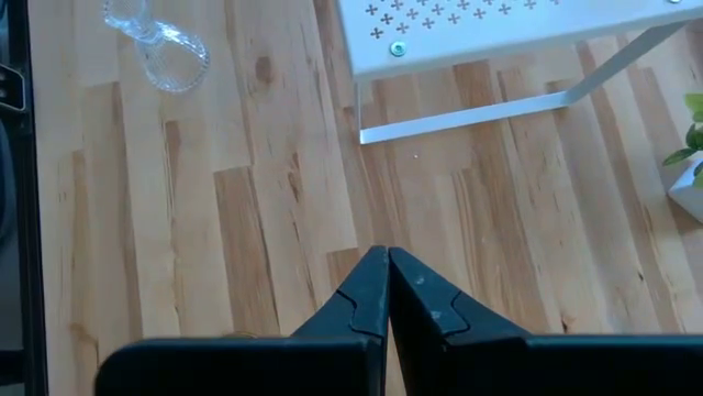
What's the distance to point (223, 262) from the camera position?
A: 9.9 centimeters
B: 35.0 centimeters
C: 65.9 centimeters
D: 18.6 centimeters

B

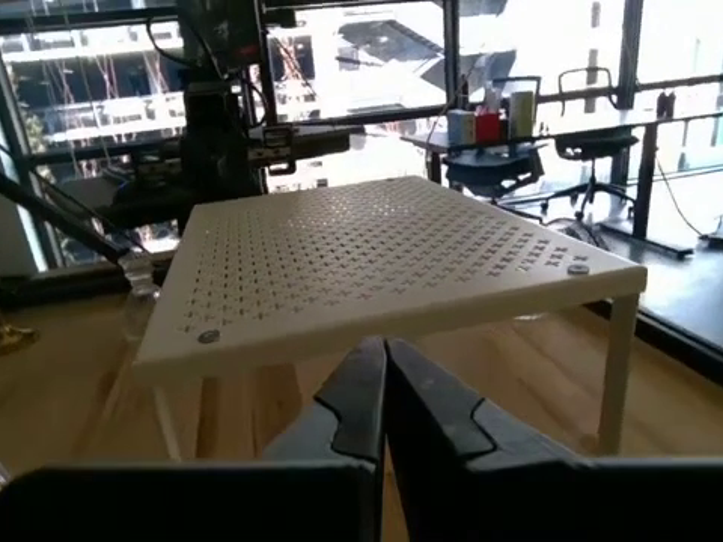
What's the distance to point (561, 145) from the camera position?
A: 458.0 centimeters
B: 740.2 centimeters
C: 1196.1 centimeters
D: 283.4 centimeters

D

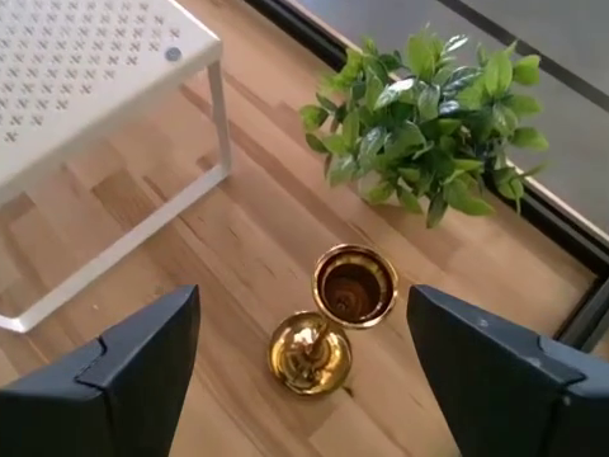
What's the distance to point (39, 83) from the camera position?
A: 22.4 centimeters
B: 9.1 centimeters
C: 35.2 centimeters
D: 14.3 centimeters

A

